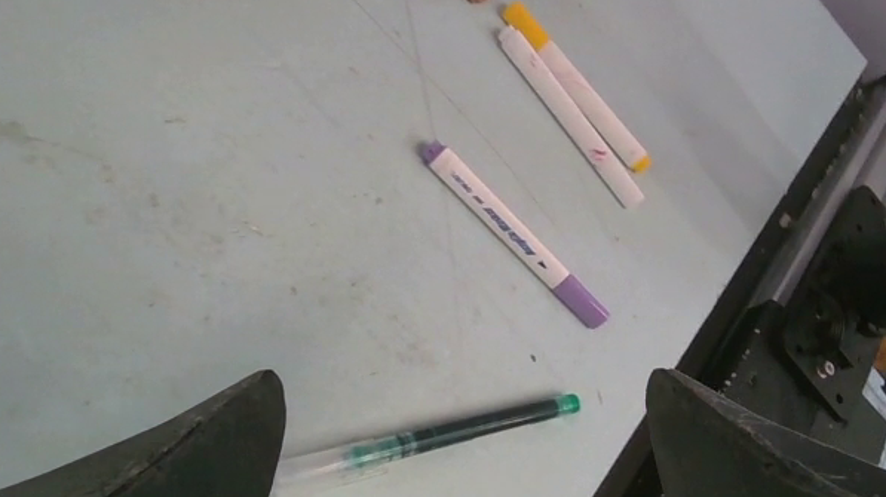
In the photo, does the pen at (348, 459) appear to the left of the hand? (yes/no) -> Yes.
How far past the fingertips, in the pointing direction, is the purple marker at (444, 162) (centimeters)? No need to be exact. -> 17 cm.
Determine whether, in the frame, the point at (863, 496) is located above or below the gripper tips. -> Below.
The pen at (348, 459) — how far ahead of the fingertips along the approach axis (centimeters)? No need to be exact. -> 3 cm.
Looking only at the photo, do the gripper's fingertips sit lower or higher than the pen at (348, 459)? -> Higher.
